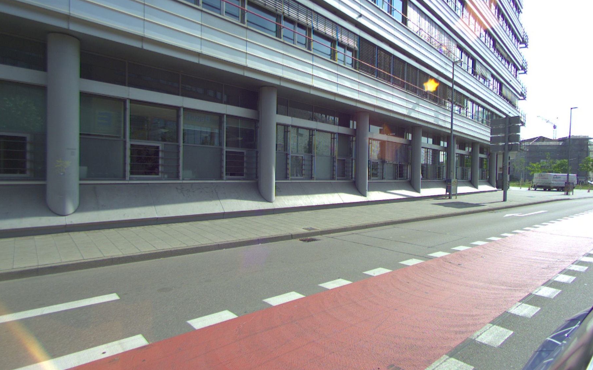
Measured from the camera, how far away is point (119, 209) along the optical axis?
8169 mm

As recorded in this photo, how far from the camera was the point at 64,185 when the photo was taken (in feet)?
24.1

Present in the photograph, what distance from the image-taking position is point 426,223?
11.1m

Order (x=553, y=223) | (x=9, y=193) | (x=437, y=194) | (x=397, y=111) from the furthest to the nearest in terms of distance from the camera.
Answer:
(x=437, y=194) > (x=397, y=111) > (x=553, y=223) > (x=9, y=193)

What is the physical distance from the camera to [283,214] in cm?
1129

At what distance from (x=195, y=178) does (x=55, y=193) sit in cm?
382

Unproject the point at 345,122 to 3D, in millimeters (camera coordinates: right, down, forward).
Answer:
(2381, -2905, 15811)

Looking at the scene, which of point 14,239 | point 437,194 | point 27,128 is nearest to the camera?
point 14,239

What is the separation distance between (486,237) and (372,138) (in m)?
9.56

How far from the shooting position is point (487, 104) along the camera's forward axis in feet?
91.5

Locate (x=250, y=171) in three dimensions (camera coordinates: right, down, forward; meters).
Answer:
(-1.66, -0.48, 11.86)

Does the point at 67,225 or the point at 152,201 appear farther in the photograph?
the point at 152,201

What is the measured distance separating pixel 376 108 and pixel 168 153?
9757 millimetres

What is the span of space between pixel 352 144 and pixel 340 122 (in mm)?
1413

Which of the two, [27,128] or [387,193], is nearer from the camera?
[27,128]

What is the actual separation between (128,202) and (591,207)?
2289 cm

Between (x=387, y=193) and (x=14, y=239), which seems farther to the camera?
(x=387, y=193)

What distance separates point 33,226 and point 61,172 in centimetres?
121

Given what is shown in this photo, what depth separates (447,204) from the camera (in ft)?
57.2

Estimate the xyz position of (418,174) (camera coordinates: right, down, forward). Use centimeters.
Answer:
(740, -61, 1987)

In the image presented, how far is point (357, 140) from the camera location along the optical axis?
1578cm

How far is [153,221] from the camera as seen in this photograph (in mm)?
8604

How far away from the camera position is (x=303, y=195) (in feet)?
42.0
